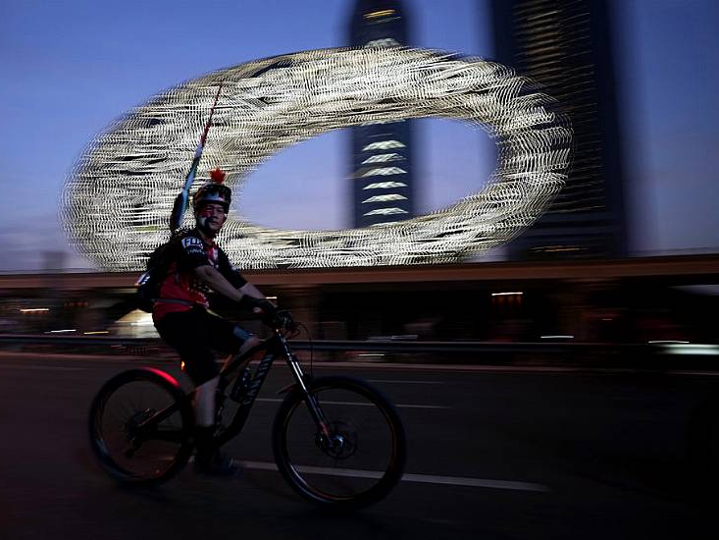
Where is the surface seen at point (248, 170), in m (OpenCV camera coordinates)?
(-7.98, -7.17, 46.27)

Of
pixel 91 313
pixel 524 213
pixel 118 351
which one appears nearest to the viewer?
pixel 118 351

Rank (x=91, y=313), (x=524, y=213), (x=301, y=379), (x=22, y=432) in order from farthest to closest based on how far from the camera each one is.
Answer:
(x=91, y=313) → (x=524, y=213) → (x=22, y=432) → (x=301, y=379)

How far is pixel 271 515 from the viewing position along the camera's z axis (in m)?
3.31

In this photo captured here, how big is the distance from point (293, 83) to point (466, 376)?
34.9 m

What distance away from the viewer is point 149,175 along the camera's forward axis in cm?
4801

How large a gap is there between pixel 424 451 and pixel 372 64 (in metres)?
39.2

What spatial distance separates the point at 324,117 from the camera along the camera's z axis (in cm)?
4344

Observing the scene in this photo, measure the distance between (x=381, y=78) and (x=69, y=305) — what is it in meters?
28.4

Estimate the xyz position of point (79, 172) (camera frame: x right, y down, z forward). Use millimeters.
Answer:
(-22126, -7727, 50669)

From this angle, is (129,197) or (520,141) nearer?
(520,141)

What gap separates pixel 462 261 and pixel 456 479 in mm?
35263

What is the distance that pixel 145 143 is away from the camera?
48625mm

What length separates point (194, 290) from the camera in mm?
3889

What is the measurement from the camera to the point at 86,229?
4956 cm

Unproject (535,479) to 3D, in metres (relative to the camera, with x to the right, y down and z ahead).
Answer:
(1.09, 1.30, 4.02)

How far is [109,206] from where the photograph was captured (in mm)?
49022

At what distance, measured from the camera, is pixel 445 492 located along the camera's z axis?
146 inches

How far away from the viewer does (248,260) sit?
4381 cm

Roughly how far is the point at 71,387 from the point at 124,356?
21.3 ft

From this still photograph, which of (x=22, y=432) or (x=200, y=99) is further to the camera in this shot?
(x=200, y=99)

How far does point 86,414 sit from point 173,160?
43393 mm
